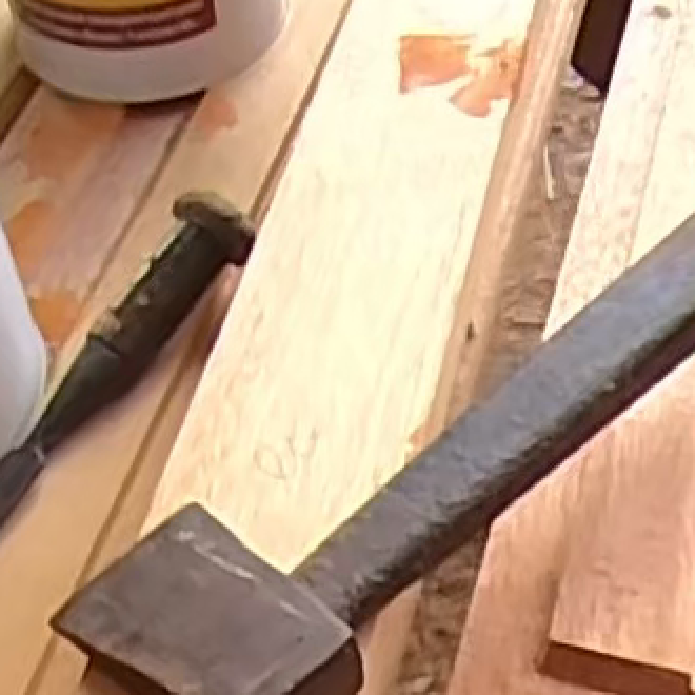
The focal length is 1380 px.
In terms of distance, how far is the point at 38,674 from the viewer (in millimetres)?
593

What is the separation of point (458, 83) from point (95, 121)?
229mm

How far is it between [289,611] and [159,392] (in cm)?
20.0

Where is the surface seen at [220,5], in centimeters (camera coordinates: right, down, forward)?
(-7.3, -19.7, 78.7)

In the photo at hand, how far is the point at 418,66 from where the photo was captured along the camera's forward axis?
0.754 m

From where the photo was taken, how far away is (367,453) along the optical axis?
57.8cm

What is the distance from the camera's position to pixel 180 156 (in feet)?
2.617

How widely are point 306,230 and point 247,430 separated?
0.118 m

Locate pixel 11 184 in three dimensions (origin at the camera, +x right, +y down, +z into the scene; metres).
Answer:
(-0.194, -0.094, 0.791)

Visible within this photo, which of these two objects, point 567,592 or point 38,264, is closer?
point 567,592

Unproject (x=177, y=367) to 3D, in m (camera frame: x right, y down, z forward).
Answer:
(-0.084, 0.010, 0.680)

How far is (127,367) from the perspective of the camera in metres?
0.667

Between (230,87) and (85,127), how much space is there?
9.2 cm

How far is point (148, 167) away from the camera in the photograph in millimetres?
796

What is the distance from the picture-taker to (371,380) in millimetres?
609

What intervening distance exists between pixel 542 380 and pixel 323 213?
0.530ft

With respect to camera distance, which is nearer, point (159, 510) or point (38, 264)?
point (159, 510)

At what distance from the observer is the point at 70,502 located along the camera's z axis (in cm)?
64.1

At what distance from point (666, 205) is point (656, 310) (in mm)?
192

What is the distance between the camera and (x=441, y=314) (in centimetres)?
63.5
